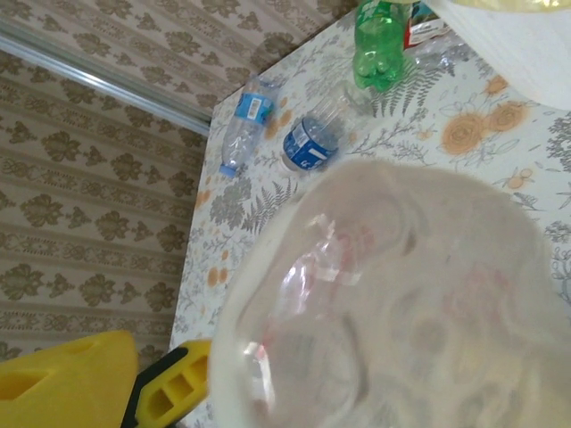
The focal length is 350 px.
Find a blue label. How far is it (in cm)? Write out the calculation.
Position in the image: (254, 107)
Edge pixels: (250, 120), (259, 94)
Size in the image = sqrt((259 - 250)^2 + (120 - 94)^2) = 28 px
Physical size: about 4.8 cm
Distance from the camera = focal length * physical size / size in the image = 350 * 4.8 / 28 = 60.0 cm
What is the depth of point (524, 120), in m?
0.315
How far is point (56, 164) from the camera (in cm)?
71.9
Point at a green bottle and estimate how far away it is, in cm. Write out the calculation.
Position in the image: (381, 20)
Edge pixels: (355, 43), (403, 48)
Size in the image = sqrt((403 - 355)^2 + (48 - 43)^2) = 48 px
Physical size: about 6.0 cm
Distance from the camera = focal length * physical size / size in the image = 350 * 6.0 / 48 = 43.8 cm
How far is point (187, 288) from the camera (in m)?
0.756
